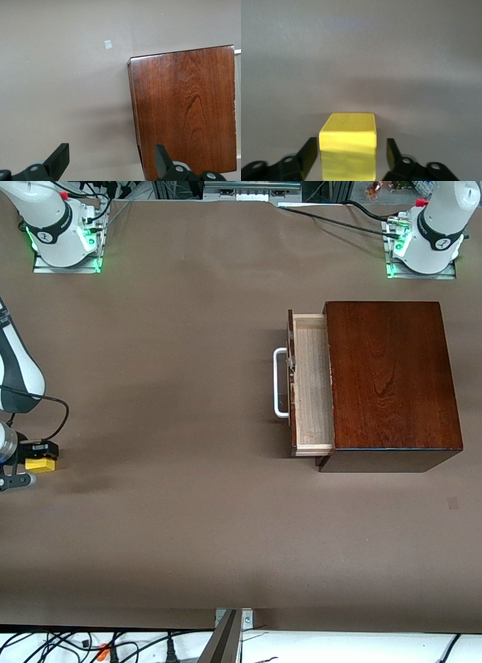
What's the straight distance from the spot at column 27, row 128 over to the worktop at column 108, row 44 (mm)? Format: JSON
Answer:
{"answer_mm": 469}
From where the camera stands, is the worktop at column 108, row 44 or the spot at column 163, row 69 closer? Format: JSON
Answer:
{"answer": "spot at column 163, row 69"}
Range to the spot at column 79, row 110 (mm)? Format: JSON
Answer:
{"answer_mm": 583}
